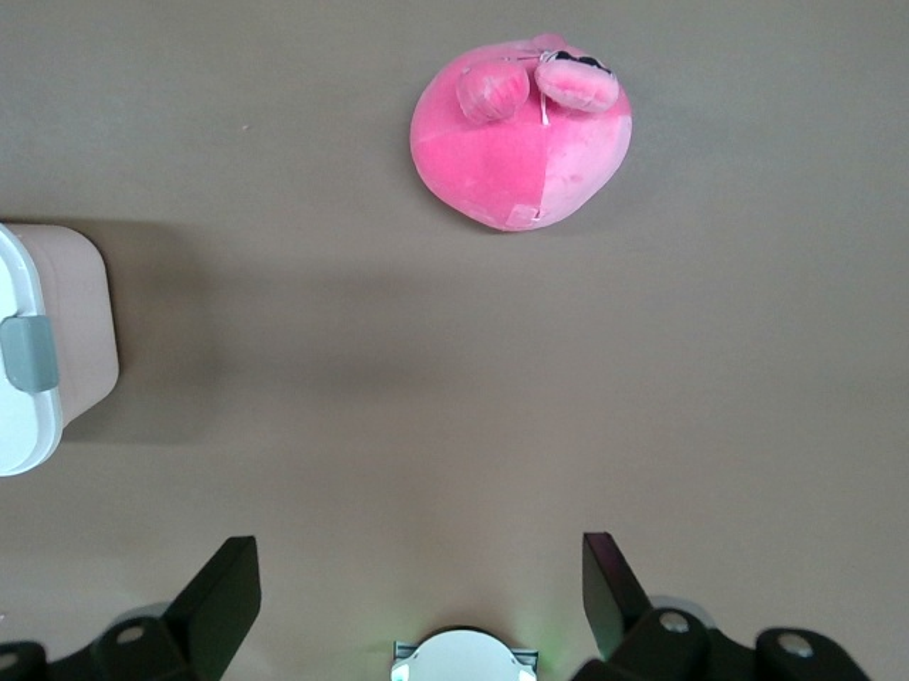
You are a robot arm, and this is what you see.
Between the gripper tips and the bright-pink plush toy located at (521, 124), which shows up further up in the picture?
the bright-pink plush toy located at (521, 124)
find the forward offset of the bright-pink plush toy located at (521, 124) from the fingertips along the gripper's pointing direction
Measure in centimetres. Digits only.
26.3
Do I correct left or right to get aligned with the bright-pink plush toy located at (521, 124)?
right
